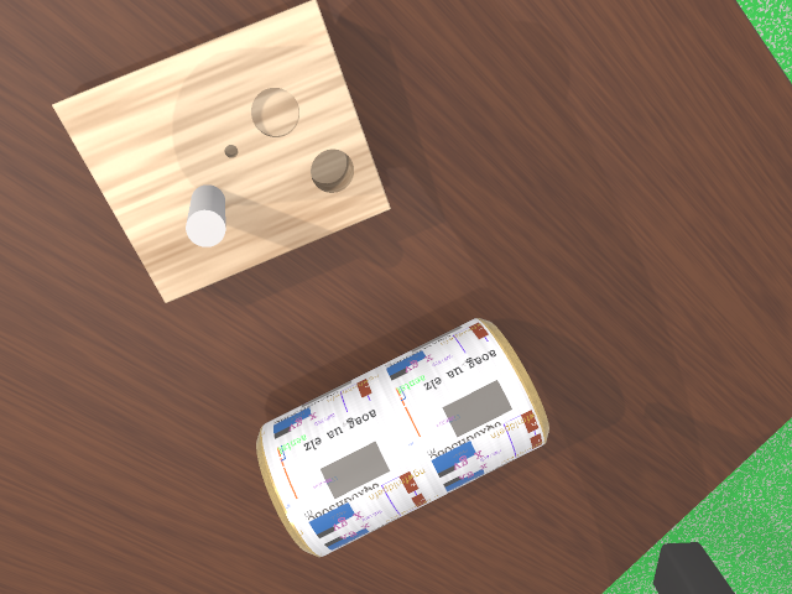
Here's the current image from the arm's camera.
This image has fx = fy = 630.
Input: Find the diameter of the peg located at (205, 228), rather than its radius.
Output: 1.3cm
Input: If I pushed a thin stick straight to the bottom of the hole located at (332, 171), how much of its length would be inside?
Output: 1.7cm
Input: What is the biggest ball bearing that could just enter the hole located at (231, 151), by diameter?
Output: 0.5cm
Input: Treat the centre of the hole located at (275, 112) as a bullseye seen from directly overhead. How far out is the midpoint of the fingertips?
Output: 4.5cm
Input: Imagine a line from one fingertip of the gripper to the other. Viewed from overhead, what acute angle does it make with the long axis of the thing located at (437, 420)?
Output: 23°
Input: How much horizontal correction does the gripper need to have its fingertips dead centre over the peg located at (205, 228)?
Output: 2.4cm
